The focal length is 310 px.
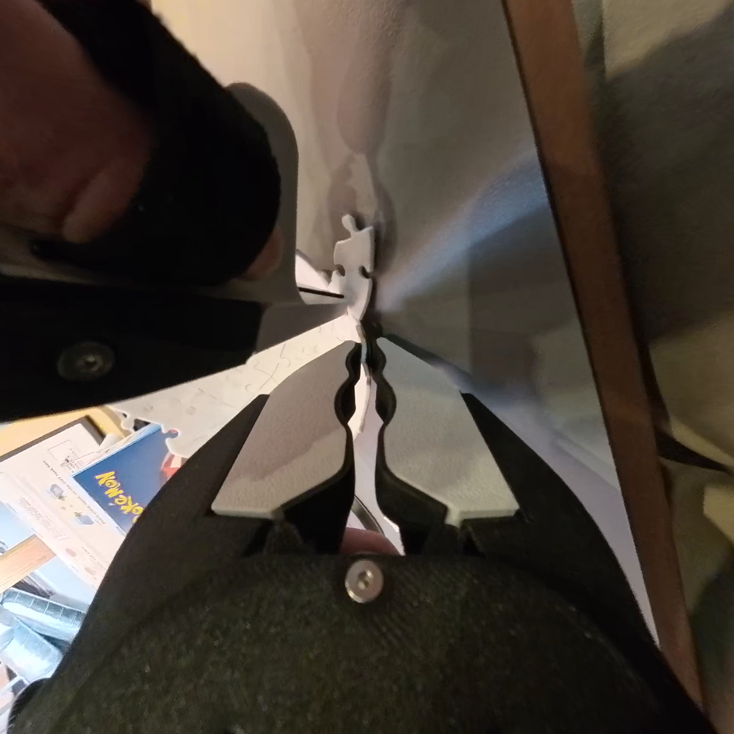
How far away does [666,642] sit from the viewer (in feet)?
0.390

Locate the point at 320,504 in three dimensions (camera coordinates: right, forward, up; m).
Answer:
(-0.010, 0.067, -0.030)

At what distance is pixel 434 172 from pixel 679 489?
0.159 metres

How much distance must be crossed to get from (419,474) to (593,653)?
0.037m

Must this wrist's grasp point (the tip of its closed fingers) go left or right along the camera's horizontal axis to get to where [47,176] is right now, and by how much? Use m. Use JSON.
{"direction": "left", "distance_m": 0.038}

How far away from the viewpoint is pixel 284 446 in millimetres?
77

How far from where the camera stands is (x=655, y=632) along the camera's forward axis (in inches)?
4.44

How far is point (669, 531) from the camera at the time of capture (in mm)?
109

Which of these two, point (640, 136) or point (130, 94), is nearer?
point (130, 94)

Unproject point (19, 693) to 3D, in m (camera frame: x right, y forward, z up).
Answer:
(-2.745, 2.431, -2.576)

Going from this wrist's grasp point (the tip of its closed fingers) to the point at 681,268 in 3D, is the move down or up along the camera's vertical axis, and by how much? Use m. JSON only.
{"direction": "up", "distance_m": 0.017}

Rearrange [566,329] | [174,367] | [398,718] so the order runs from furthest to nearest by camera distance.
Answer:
[566,329], [174,367], [398,718]

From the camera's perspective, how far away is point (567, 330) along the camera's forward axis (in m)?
0.079

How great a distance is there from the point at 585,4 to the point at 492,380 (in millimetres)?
102

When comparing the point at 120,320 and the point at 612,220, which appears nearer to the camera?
the point at 120,320

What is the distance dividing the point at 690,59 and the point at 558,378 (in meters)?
0.078

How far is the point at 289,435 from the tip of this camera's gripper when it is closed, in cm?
7.2

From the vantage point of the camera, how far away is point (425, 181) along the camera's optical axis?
86mm

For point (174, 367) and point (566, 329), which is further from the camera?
point (566, 329)

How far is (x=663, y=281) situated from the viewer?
3.60 inches

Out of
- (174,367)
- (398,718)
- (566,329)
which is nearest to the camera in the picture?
(398,718)

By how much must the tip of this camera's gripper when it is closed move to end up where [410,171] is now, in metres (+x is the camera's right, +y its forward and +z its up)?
(0.012, -0.056, 0.045)

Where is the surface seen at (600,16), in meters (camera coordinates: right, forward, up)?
(0.059, 0.078, 0.088)

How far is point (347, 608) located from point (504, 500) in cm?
3.8

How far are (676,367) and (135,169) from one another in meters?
0.148

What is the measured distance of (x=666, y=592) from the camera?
11.4 cm

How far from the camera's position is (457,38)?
0.064 metres
